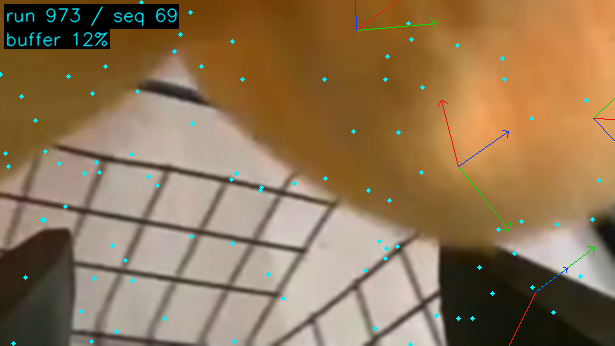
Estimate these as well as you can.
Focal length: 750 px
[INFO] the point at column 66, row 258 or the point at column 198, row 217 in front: point at column 66, row 258
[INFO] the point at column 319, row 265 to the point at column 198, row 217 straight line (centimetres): 7.6
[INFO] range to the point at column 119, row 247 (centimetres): 36.8
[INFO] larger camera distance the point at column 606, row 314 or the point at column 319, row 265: point at column 319, row 265
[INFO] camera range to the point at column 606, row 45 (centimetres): 6.2
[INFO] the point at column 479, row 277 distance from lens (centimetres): 9.6
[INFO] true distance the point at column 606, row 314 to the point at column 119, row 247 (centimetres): 31.0
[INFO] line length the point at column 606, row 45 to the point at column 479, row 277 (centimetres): 4.1
